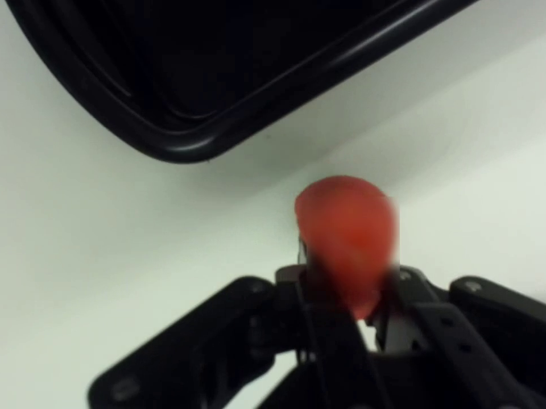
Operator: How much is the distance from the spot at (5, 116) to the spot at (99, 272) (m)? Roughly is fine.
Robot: It's about 0.09 m.
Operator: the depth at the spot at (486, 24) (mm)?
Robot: 174 mm.
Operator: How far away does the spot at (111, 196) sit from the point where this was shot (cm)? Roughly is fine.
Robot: Looks like 21 cm.
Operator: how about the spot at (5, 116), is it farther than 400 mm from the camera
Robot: No
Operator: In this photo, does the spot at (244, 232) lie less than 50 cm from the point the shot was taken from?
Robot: Yes
